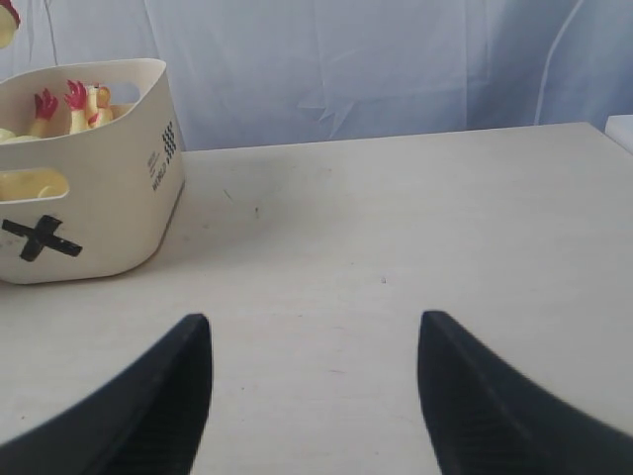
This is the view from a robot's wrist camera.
1. the camera and pixel <550, 324> more than 29 inches apart? Yes or no?
No.
2. What's the distance from my viewpoint to pixel <394, 424> in inches?
11.8 inches.
3. How far into the scene is pixel <253, 41>, counting from the camera in inches?
29.0 inches.
4. Which is farther from the spot the photo was taken from, pixel <186, 256> or pixel <520, 412>?
Pixel <186, 256>.
5. How far does pixel <599, 238> lie from the point of view of this shot in inches?
17.4 inches.
6. If you measured straight from pixel <253, 41> to pixel <478, 44> with a ruler, what would you get in inches?
13.0 inches.
7. From pixel <599, 238>, how far is pixel <550, 324> in inches?
5.1 inches.
